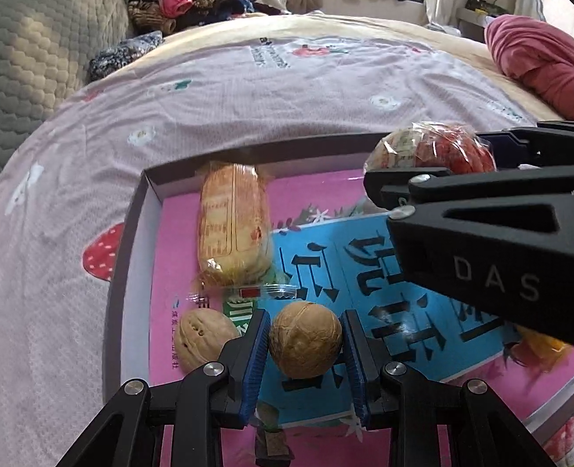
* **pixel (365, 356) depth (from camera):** 0.082 m.
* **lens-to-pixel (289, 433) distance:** 0.102 m.
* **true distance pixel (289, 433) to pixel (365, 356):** 0.062 m.
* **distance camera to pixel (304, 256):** 0.161 m.
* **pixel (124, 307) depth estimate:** 0.127 m.
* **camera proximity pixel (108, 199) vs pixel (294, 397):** Pixel (294, 397).
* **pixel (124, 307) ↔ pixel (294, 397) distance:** 0.102 m.
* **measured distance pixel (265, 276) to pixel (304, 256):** 0.026 m.
